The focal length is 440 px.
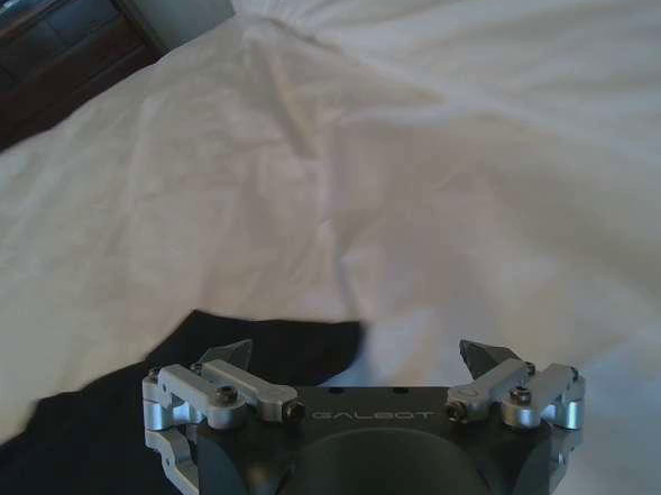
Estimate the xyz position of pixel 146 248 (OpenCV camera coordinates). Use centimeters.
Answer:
(-23.1, 0.1, 55.4)

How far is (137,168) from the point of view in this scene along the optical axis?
0.732 meters

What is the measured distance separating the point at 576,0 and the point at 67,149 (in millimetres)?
1068

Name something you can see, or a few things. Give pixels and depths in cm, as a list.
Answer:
- white duvet [431,177]: 39.5 cm

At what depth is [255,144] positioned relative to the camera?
0.603 m

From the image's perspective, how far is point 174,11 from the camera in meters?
2.958

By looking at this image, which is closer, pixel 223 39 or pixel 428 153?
pixel 428 153

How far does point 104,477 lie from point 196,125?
1.795ft

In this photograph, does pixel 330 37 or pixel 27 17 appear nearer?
pixel 330 37

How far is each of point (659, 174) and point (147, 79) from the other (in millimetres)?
1236

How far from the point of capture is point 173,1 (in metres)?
2.924

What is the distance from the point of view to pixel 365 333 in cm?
30.9

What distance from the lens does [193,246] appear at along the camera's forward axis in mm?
510

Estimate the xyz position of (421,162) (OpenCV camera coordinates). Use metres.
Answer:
(0.087, -0.082, 0.420)

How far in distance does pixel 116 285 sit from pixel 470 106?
449 millimetres

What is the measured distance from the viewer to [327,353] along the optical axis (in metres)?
0.314

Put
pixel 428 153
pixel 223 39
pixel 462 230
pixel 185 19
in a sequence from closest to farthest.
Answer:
pixel 462 230
pixel 428 153
pixel 223 39
pixel 185 19

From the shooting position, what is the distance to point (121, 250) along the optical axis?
1.893 feet
